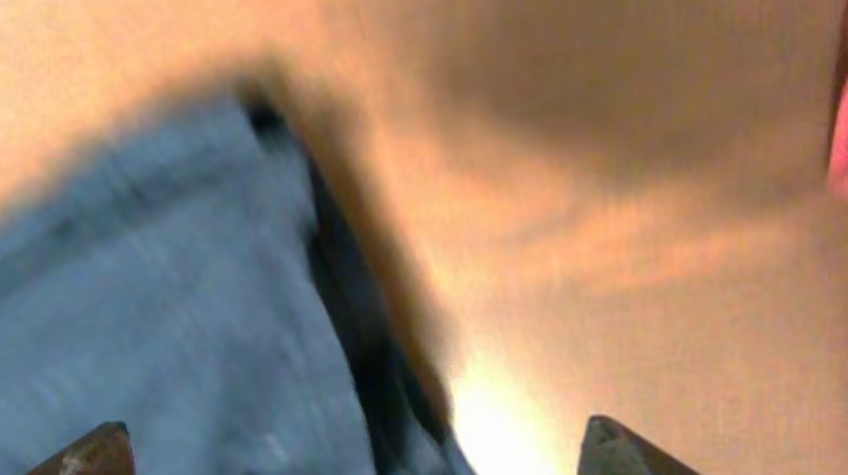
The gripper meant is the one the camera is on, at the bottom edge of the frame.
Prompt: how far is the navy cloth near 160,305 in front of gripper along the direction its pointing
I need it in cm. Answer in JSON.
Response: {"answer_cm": 13.6}

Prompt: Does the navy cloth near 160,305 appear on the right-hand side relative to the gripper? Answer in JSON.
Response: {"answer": false}

